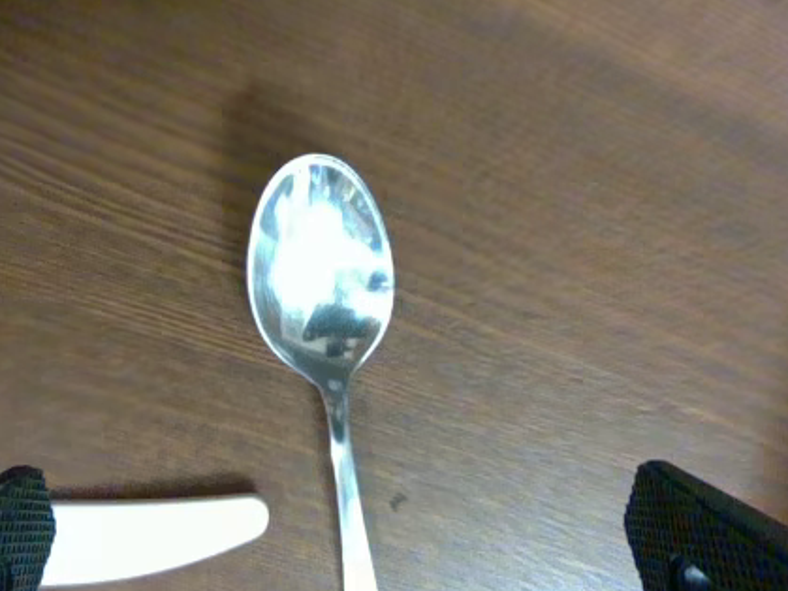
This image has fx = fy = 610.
[request] Seen from the camera, does reaching the white plastic knife at pixel 123,541 from its left put the hand between the metal spoon at pixel 318,258 and the white plastic knife at pixel 123,541? Format: JSON
[reply] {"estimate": "no"}
[request] If the arm carries something sideways from the white plastic knife at pixel 123,541 to the metal spoon at pixel 318,258, which direction does it move across the picture, right or left? Format: JSON
[reply] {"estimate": "right"}
[request] In OpenGL-style texture coordinates with v = 0 at the bottom of the image, which has the smaller v, the metal spoon at pixel 318,258 or the white plastic knife at pixel 123,541? Format: JSON
[reply] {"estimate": "the white plastic knife"}
